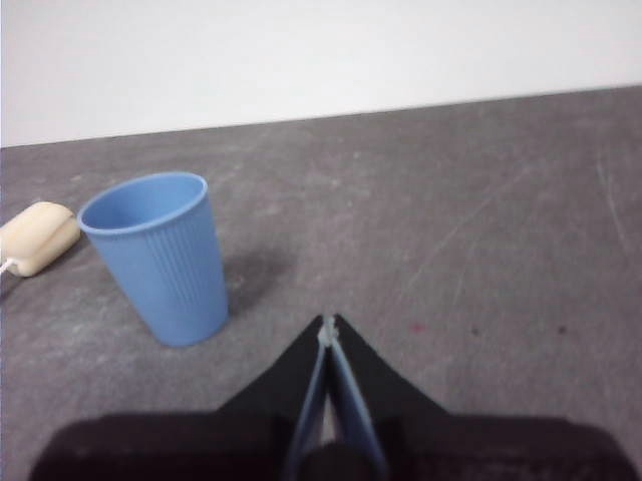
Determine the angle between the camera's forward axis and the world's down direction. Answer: 59 degrees
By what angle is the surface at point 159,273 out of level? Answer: 83 degrees
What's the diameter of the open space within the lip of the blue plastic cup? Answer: 7.5 centimeters
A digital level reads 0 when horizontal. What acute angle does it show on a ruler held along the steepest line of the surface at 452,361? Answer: 0 degrees
